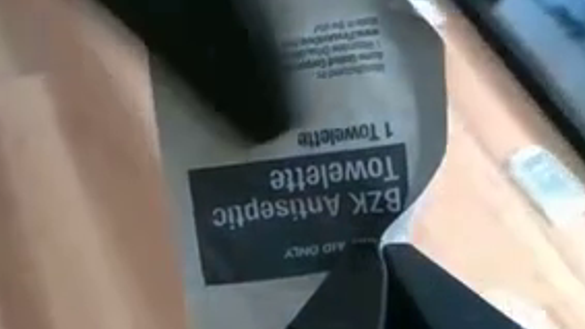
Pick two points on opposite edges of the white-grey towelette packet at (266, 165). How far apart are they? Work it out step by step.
Physical size ≈ 4.6 cm
Opposite edges: (166, 181), (446, 137)
Apparent size = √((446 - 166)² + (181 - 137)²) = 283 px
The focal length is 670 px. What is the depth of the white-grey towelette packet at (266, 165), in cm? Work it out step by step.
Distance from the camera = focal length · physical size / apparent size = 670 · 4.6 / 283 = 10.9 cm
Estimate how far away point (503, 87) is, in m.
0.526
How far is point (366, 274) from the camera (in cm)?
9.1
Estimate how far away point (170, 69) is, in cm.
10.3
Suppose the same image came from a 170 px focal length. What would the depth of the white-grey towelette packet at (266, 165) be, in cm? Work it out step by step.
Distance from the camera = focal length · physical size / apparent size = 170 · 4.6 / 283 = 2.8 cm
